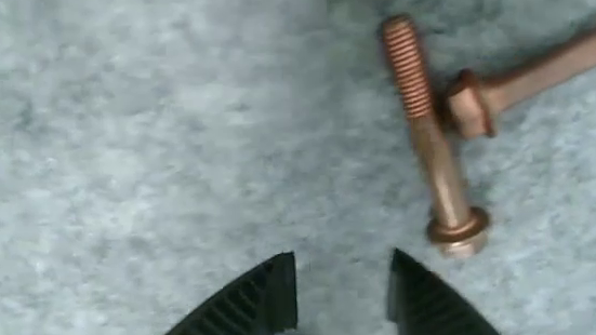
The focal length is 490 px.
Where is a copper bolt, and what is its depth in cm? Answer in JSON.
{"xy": [458, 228], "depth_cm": 15.0}
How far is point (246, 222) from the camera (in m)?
0.164
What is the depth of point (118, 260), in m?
0.172
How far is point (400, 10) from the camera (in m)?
0.134
